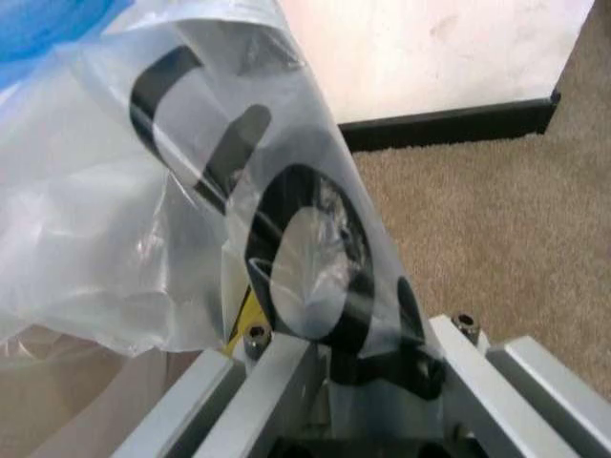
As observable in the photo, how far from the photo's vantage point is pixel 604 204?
0.43 metres

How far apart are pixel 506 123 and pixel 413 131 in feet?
0.47

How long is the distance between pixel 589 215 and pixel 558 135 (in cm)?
11.4

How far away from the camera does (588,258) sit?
0.40 metres

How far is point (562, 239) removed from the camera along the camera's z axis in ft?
1.37

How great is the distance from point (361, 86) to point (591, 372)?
0.38 m

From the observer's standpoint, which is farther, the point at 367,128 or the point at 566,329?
the point at 367,128

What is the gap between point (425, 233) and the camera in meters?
0.46

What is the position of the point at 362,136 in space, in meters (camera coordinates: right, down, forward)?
(0.100, -0.117, 0.511)

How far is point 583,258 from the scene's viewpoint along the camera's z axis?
0.40 meters

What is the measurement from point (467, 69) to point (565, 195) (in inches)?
7.88

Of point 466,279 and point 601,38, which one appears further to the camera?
point 601,38

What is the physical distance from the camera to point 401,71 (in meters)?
0.44

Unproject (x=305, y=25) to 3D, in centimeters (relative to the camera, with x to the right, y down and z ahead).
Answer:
(0.5, -20.2, 40.2)

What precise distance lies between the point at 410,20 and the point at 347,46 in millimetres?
82

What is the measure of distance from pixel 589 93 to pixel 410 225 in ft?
1.17

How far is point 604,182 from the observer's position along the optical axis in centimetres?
44.0

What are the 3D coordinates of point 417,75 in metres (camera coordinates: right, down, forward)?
(0.166, -0.168, 0.442)

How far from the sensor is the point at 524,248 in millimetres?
423

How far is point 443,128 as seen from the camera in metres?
0.49
